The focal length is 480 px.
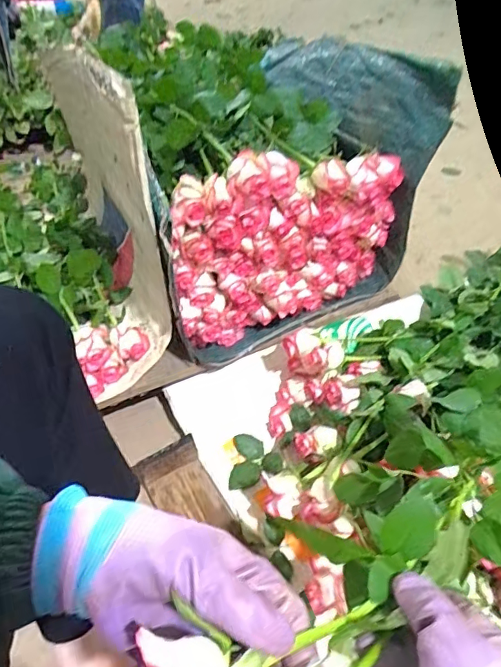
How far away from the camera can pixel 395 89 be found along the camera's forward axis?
74.9cm

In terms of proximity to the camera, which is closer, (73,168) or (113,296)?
(113,296)

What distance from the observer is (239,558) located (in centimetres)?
28.5

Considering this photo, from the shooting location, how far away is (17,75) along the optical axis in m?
1.34

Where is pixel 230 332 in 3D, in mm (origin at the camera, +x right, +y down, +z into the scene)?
(-31, -1, 737)

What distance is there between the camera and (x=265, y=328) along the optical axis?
76.6 cm

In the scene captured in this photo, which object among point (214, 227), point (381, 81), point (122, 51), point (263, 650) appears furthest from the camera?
point (122, 51)

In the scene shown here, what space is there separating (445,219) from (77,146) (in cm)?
85.7

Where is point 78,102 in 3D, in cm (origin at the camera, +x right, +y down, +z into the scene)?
(-28.4, -38.1, 79.5)

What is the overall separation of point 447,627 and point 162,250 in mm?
443

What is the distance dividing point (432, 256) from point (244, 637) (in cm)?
97.3

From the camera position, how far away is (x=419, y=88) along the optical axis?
0.71 meters

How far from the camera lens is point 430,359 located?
2.223 ft

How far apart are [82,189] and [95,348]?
0.51m

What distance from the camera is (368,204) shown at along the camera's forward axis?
0.70 metres

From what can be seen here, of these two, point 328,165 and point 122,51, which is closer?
point 328,165

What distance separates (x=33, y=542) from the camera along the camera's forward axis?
0.26 m

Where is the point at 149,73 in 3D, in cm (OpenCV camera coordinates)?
(-16.9, -43.5, 80.4)

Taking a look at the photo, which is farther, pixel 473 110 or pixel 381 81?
pixel 473 110

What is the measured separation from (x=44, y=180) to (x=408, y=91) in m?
0.84

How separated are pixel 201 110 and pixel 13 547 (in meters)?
0.61

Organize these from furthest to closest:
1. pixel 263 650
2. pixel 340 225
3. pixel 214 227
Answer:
pixel 340 225
pixel 214 227
pixel 263 650

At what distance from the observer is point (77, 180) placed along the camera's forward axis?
1024 millimetres
